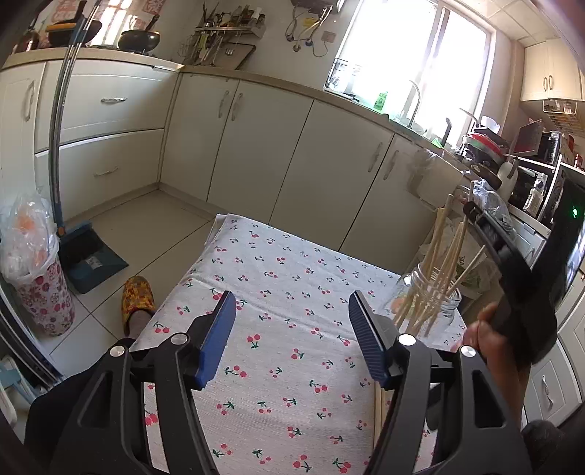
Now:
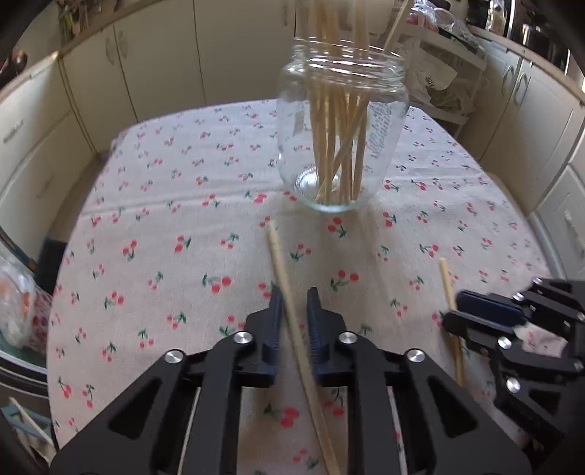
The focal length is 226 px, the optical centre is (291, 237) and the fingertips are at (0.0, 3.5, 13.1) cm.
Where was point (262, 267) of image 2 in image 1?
[344, 385]
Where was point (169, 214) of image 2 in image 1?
[287, 328]
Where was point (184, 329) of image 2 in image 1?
[294, 408]
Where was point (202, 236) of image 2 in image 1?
[311, 354]
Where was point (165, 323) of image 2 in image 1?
[281, 401]
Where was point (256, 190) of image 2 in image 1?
[344, 335]
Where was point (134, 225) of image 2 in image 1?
[257, 322]
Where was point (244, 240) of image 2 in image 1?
[336, 366]
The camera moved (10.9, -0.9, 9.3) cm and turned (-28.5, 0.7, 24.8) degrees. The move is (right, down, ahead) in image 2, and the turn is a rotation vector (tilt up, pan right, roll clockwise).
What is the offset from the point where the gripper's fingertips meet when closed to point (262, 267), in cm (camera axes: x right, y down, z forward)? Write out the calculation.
Same point in image 1: (344, 385)
Lens distortion: too large to triangulate
Estimated depth ≈ 14.3 cm
Right of the camera = (x − centre x) × depth / focal length = (262 − 291) × 14.3 / 226 = -1.8 cm
Down from the camera = (y − centre y) × depth / focal length = (267 − 237) × 14.3 / 226 = 1.9 cm
From the fingertips = (right, down, depth) − fingertips = (-1.8, 1.9, 14.3) − (0.0, 3.5, 13.1) = (-1.8, -1.6, 1.2) cm
Between the fingers? no
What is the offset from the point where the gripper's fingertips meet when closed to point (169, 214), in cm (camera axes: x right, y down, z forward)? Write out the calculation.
Same point in image 1: (287, 328)
Lens distortion: too large to triangulate
Estimated depth ≈ 16.4 cm
Right of the camera ≈ -9.9 cm
Down from the camera ≈ -1.9 cm
From the fingertips = (right, down, depth) − fingertips = (-9.9, -1.9, 16.4) − (0.0, 3.5, 13.1) = (-9.9, -5.4, 3.3) cm
Between the fingers? no
